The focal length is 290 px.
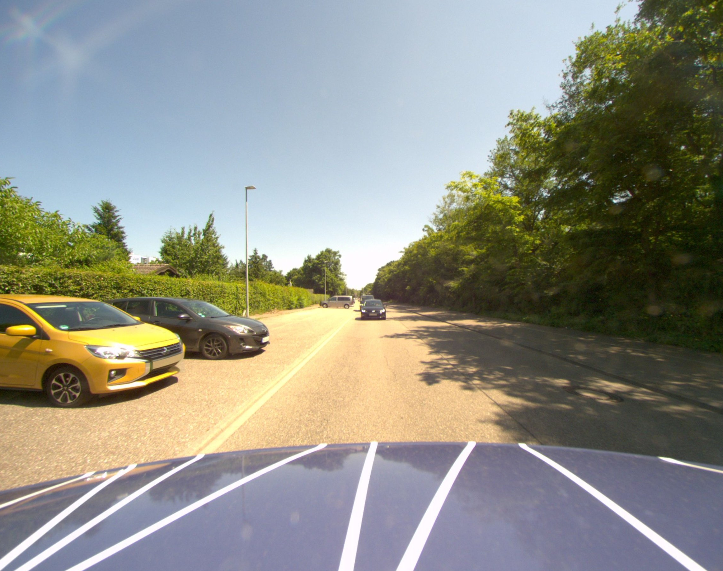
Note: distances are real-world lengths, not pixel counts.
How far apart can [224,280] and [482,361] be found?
17.1m

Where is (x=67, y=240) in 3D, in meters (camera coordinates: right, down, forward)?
(-9.63, -1.46, 10.06)

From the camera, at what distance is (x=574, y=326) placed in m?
13.4

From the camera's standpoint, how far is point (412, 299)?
6416 cm

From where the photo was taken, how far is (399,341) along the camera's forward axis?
11760 millimetres

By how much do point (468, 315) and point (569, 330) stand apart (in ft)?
46.9

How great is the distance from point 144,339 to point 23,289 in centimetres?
558

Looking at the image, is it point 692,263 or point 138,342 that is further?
point 692,263

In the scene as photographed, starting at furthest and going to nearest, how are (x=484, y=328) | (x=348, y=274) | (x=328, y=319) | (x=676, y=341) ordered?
(x=348, y=274) > (x=328, y=319) > (x=484, y=328) > (x=676, y=341)

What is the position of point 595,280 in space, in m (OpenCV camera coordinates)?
(8.69, -0.18, 10.31)

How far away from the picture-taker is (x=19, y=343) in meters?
4.03

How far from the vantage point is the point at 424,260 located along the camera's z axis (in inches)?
1656

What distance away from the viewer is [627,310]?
1217 centimetres

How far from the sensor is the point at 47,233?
993 cm

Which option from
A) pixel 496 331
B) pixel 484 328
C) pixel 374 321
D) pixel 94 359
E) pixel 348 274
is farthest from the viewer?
pixel 348 274

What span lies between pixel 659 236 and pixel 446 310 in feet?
82.6

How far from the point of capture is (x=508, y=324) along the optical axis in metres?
18.2

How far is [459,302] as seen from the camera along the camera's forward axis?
32.4 metres

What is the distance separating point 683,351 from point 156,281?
18488 mm

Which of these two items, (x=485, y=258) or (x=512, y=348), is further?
(x=485, y=258)

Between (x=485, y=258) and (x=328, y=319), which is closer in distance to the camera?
(x=328, y=319)

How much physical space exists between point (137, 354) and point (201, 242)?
1669 cm

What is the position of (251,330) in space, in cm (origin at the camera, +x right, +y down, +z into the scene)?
(-282, 118, 759)
